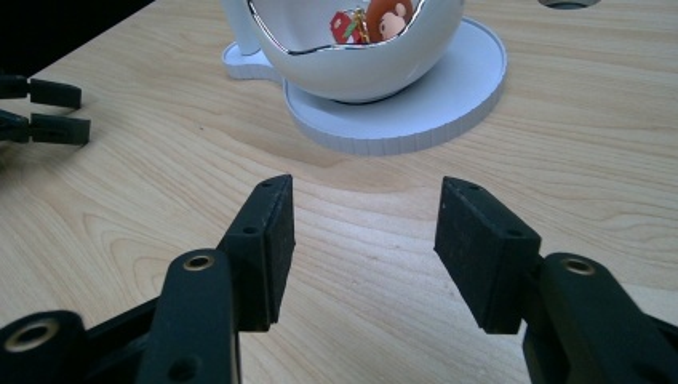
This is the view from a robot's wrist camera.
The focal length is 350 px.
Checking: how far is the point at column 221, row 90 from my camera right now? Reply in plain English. The depth of the point at column 221, row 90 is 32.5 cm.
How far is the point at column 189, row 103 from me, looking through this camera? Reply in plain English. The depth of the point at column 189, row 103 is 32.3 cm.
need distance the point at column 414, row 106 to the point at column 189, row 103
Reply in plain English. A string stretched from the point at column 414, row 106 to the point at column 189, row 103 would measure 21.2 cm.
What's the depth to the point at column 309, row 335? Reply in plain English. The distance from the camera to the point at column 309, row 335 comes out to 16.7 cm.
